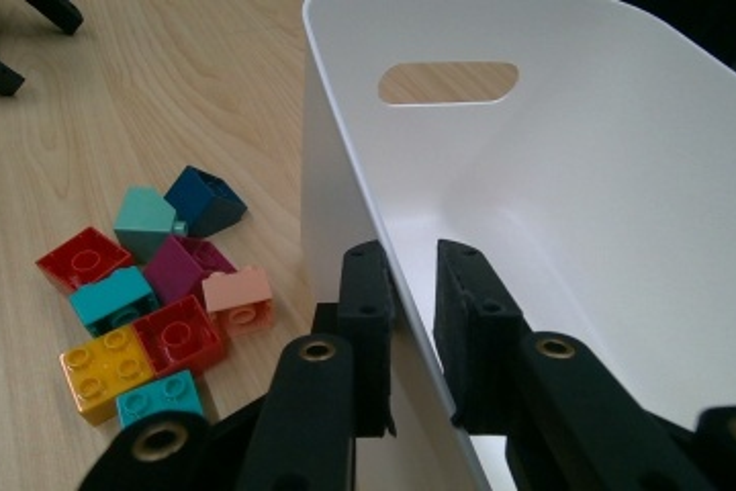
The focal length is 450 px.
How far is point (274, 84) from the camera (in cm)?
38.2
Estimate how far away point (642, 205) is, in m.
0.24
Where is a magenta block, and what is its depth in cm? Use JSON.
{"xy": [189, 258], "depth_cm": 22.6}
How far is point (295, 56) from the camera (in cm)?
41.3
